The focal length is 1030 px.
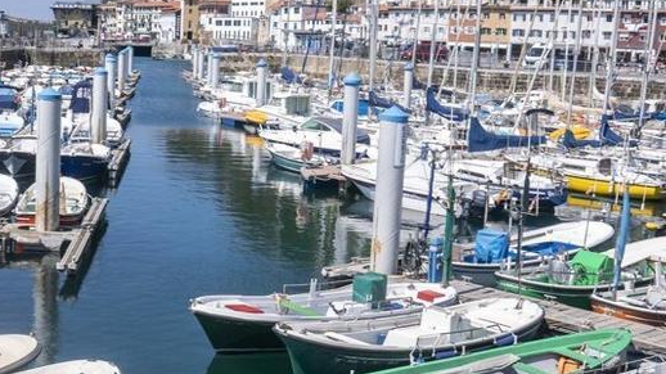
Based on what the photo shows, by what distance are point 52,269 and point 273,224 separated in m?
11.6

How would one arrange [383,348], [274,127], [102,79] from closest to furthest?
[383,348] < [102,79] < [274,127]

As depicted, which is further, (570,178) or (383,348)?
(570,178)

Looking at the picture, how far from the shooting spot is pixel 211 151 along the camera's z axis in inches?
2337

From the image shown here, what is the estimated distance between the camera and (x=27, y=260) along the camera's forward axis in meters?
29.4

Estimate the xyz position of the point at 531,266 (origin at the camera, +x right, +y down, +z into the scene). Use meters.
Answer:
(5.11, 2.11, 27.80)

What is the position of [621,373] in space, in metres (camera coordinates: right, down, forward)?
(4.95, 3.26, 18.65)

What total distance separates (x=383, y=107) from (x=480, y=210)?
18998mm

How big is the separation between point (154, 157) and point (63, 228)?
77.5 ft

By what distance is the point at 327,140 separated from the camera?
170ft

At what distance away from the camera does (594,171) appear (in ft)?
149

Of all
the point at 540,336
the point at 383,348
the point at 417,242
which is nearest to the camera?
the point at 383,348

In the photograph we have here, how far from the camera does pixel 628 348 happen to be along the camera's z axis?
20.9m

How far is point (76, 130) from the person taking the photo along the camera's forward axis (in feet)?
168

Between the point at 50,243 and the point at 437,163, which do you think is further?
the point at 437,163

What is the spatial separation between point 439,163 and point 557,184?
5.25 meters

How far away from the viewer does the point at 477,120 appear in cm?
4881

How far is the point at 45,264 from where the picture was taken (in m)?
29.1

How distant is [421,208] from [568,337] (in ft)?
56.4

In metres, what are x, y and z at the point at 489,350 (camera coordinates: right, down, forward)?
(2.94, 3.13, 20.17)

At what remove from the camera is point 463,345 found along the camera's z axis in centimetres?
2048

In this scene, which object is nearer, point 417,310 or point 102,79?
point 417,310

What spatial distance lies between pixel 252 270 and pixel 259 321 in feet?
31.4
